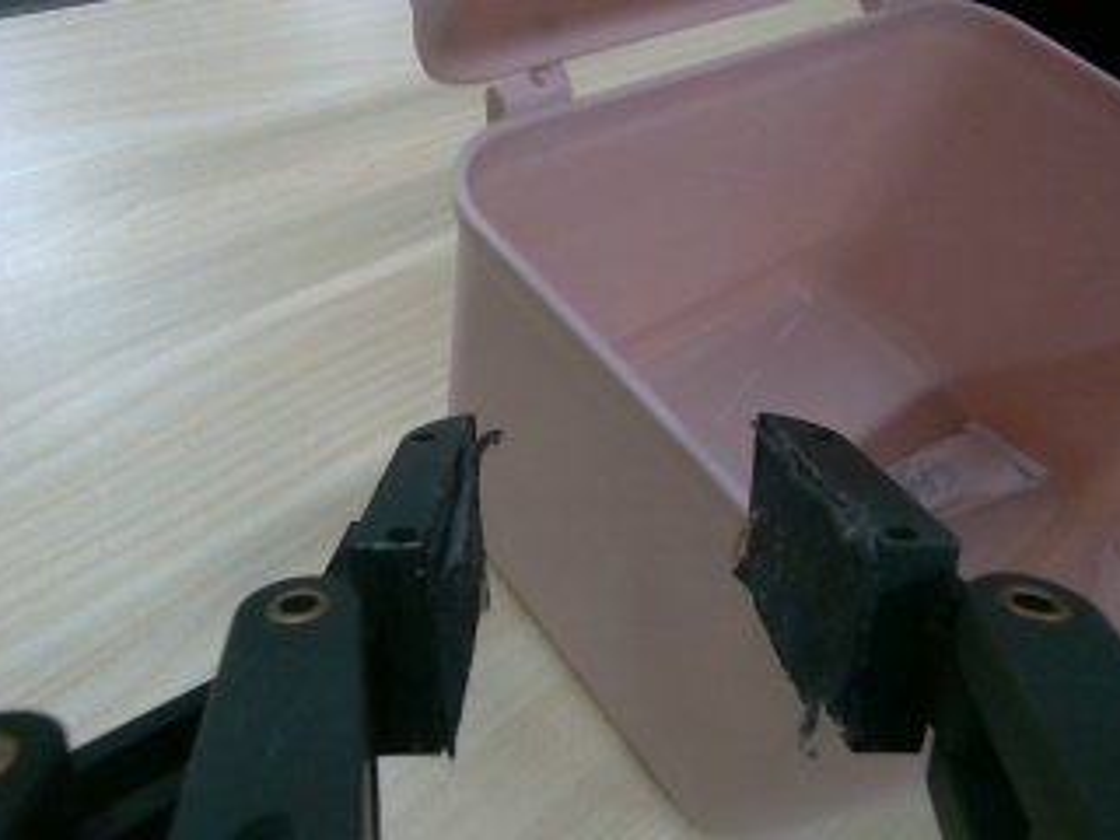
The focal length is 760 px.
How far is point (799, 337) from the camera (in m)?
0.32
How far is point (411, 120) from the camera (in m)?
0.37
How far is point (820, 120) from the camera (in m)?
0.25
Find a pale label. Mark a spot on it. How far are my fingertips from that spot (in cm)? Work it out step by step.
Where the fingertips would meet: pixel (625, 463), depth ≈ 11.2 cm
Pale label: pixel (964, 470), depth ≈ 28.5 cm
Ahead = object depth - fingertip depth = 28.5 - 11.2 = 17.3 cm
Right of the fingertips ≈ 14.5 cm
Down from the fingertips ≈ 1.3 cm
Straight-line distance = √(ahead² + right² + down²) = √(17.3² + 14.5² + 1.3²) = 22.6 cm
